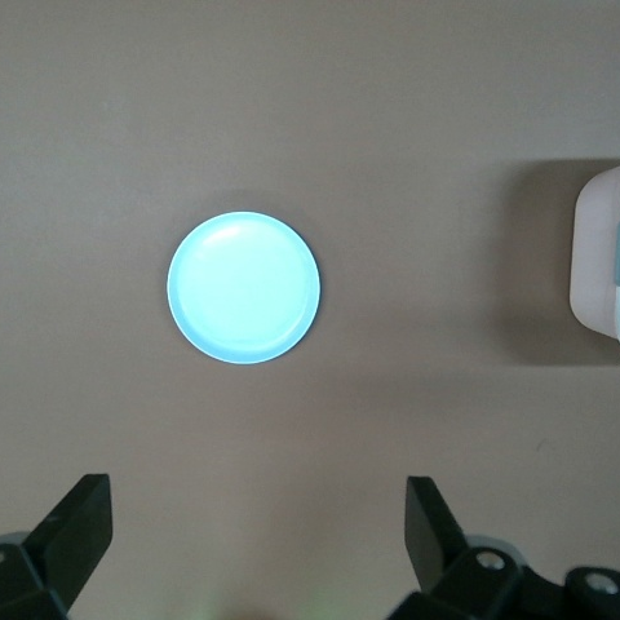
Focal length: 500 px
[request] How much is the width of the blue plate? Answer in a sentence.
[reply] Width-wise, the blue plate comes in at 184 millimeters.
